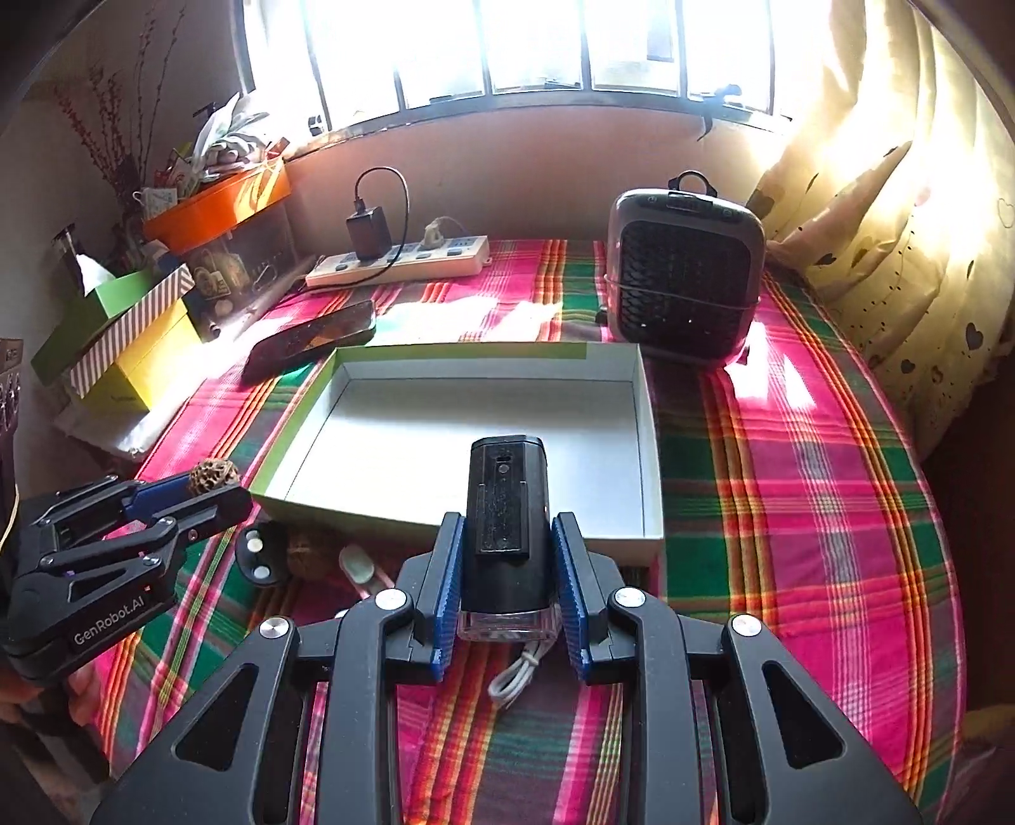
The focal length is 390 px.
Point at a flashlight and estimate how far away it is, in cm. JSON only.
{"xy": [509, 603], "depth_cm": 9.7}
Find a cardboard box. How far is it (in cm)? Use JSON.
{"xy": [372, 454], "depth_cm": 26.0}
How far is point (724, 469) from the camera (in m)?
0.220
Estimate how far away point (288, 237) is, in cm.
55.9
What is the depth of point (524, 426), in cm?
26.1
